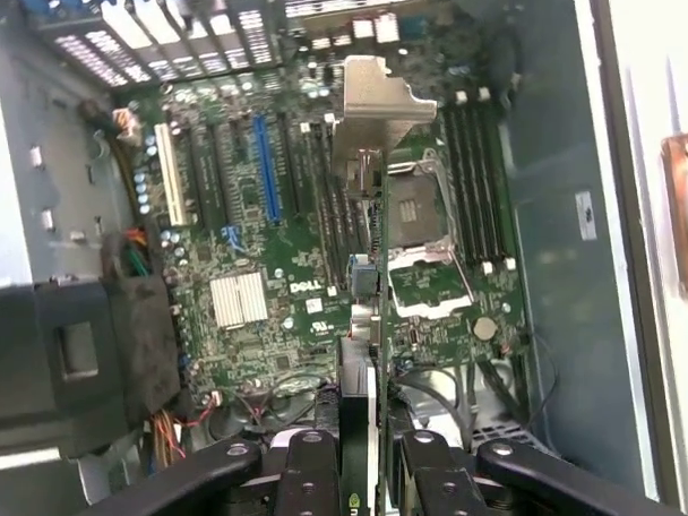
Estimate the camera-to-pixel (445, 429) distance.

315 mm

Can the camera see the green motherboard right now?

Yes

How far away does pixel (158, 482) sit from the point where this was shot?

84 mm

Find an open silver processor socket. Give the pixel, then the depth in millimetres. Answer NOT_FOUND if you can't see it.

(423, 237), 393 mm

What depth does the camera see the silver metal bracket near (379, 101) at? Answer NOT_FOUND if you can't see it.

118 mm

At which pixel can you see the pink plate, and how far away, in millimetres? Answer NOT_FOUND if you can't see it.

NOT_FOUND

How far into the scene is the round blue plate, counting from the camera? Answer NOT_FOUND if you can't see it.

NOT_FOUND

